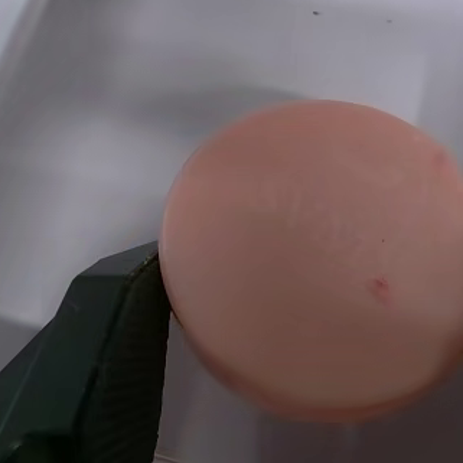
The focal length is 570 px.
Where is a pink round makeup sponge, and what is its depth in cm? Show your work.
Position in the image: (328, 237)
Endpoints: (231, 124), (422, 393)
Span in the image = √((422 − 231)² + (393 − 124)²) = 330 px
Physical span ≈ 4.8 cm
Depth = focal length × physical span / span in the image = 570 × 4.8 / 330 = 8.3 cm
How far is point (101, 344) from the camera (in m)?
0.06
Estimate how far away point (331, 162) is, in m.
0.09
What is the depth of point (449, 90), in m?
0.13
